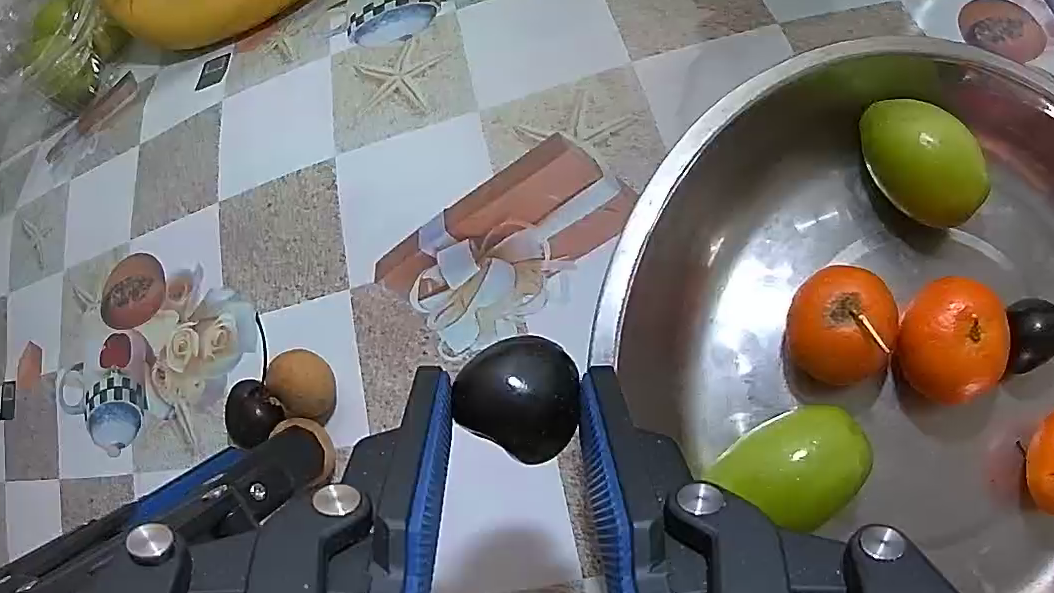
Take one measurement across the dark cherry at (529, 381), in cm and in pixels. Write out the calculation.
Physical size: about 2.3 cm
Edge pixels: (493, 441), (552, 343)
Size in pixels = sqrt((552 - 493)^2 + (441 - 343)^2) = 114 px
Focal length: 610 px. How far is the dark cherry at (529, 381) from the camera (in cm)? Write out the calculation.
Distance from the camera = focal length * physical size / size in pixels = 610 * 2.3 / 114 = 12.3 cm
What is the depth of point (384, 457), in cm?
9.2
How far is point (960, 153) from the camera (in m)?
0.16
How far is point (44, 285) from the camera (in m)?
0.29
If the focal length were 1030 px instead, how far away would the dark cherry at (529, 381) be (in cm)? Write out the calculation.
Distance from the camera = focal length * physical size / size in pixels = 1030 * 2.3 / 114 = 20.8 cm
